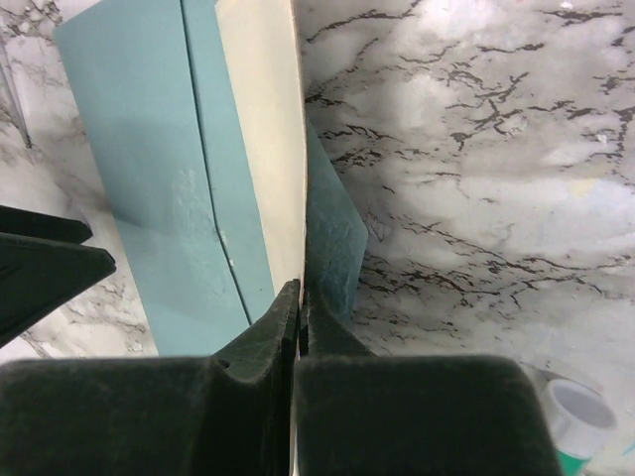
The distance between the lens and the point at (615, 461) is 129 millimeters.
Between the point at (229, 61) and the point at (122, 279), the nearer to the camera turns out to be the point at (229, 61).
From the look of it, the point at (321, 247) is 146 millimeters from the camera.
The camera sees the point at (531, 146) at a depth of 113 millimeters.
